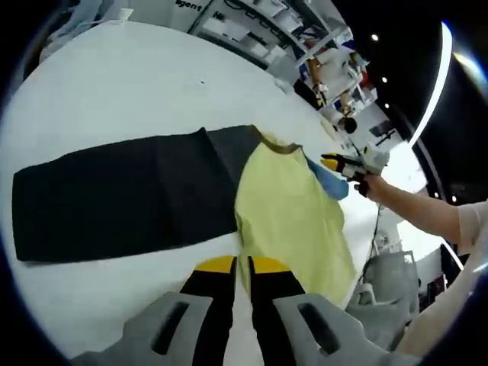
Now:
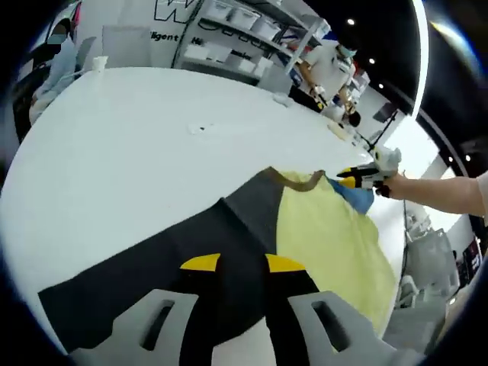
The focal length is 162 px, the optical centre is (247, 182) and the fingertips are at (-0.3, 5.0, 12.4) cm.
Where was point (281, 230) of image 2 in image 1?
[248, 171]
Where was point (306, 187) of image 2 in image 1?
[281, 150]
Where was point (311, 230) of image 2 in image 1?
[276, 184]
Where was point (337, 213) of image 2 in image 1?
[306, 185]
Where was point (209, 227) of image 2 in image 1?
[186, 147]
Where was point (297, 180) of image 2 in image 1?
[274, 142]
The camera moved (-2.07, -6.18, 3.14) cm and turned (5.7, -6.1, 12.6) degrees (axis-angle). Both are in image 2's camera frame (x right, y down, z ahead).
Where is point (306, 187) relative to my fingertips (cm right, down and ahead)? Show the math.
Match in image 1: (281, 150)
Lens distortion: small
Corrected for the turn = (281, 150) rotated by (-5.7, 6.1, -12.6) degrees = (292, 157)
Shift in y = 157 - 187 = -30 px
Pixels from centre = 157 - 182 = -25 px
Depth = (focal length * move down - pixels from centre * move ahead) / shift = (162 * (-6.18) - (-25) * 3.14) / (-30) = (-1001.16 - (-78.5)) / (-30) = -922.66 / (-30) = 30.8 cm
Right of the camera ≈ 11.9 cm
Down from the camera ≈ 0.9 cm
Offset = (right, down, depth) - fingertips = (11.9, 0.9, 30.8) - (-0.3, 5.0, 12.4) = (12.2, -4.1, 18.4) cm
Between the fingers? no
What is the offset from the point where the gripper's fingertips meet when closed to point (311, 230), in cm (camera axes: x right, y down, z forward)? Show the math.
Match in image 1: (276, 184)
Lens distortion: too large to triangulate
Depth by eye ≈ 23.6 cm
Right of the camera ≈ 10.2 cm
Down from the camera ≈ 7.6 cm
Offset = (right, down, depth) - fingertips = (10.2, 7.6, 23.6) - (-0.3, 5.0, 12.4) = (10.5, 2.6, 11.2) cm
Between the fingers? no
